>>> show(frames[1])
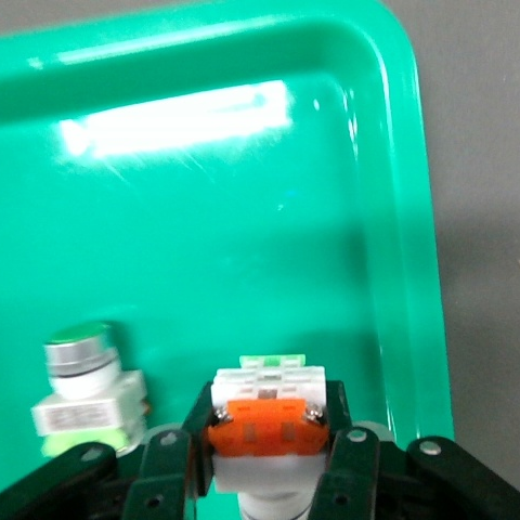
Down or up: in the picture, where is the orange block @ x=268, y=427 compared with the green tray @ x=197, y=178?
down
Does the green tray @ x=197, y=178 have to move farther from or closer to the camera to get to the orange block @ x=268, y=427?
closer
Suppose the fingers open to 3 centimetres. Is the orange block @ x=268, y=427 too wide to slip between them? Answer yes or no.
no
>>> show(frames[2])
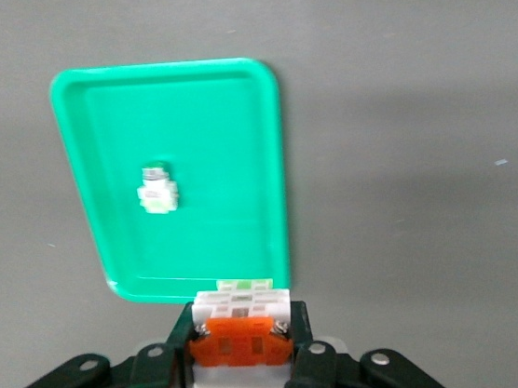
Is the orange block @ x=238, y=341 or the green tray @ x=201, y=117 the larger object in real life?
the green tray
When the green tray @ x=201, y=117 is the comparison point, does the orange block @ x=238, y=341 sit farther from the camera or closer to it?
closer
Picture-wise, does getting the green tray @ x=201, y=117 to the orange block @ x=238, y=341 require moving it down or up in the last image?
down
